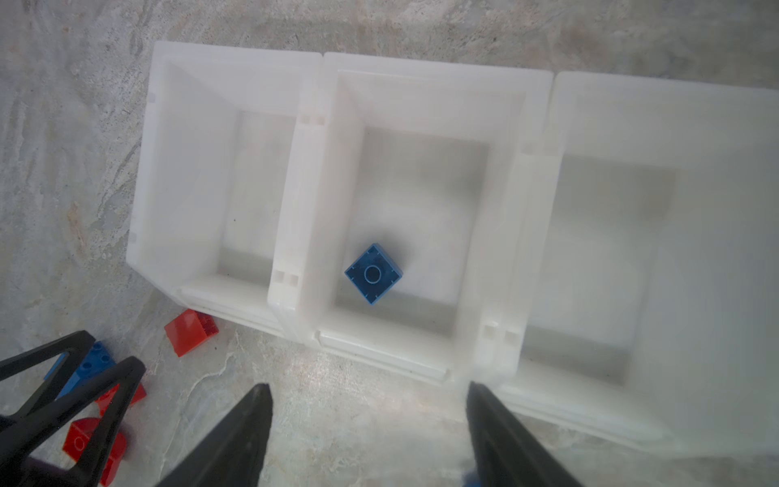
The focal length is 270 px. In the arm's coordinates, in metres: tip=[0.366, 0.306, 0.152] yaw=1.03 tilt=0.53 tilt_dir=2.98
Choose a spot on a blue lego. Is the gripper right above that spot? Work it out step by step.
Blue lego: at (374, 272)
Where the gripper would land: (403, 312)
Offset right in the image ≈ -0.020 m
Offset up in the image ≈ 0.033 m
Image right, in the arm's axes = (cos(yaw), sin(yaw)) = (cos(1.03), sin(1.03)) = (0.515, 0.857)
Image up, in the arm's axes = (-sin(yaw), cos(yaw)) = (-0.857, 0.515)
Move = offset right × image right + offset up × image up = -0.020 × (0.515, 0.857) + 0.033 × (-0.857, 0.515) = (-0.039, 0.000) m
New position = tip + move = (0.366, 0.306) + (-0.039, 0.000) = (0.327, 0.306) m
Length of the move = √((-0.039)² + 0.000²) = 0.039 m
Lined up (within 0.02 m)? 0.039 ≥ 0.02, so no
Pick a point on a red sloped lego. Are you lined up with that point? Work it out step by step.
Red sloped lego: at (193, 327)
Where the gripper would land: (403, 312)
Offset right in the image ≈ -0.194 m
Offset up in the image ≈ -0.017 m
Image right, in the arm's axes = (cos(yaw), sin(yaw)) = (cos(1.03), sin(1.03)) = (0.515, 0.857)
Image up, in the arm's axes = (-sin(yaw), cos(yaw)) = (-0.857, 0.515)
Move = offset right × image right + offset up × image up = -0.194 × (0.515, 0.857) + (-0.017) × (-0.857, 0.515) = (-0.085, -0.175) m
New position = tip + move = (0.366, 0.306) + (-0.085, -0.175) = (0.281, 0.131) m
Length of the move = √((-0.085)² + (-0.175)²) = 0.195 m
Lined up (within 0.02 m)? 0.195 ≥ 0.02, so no
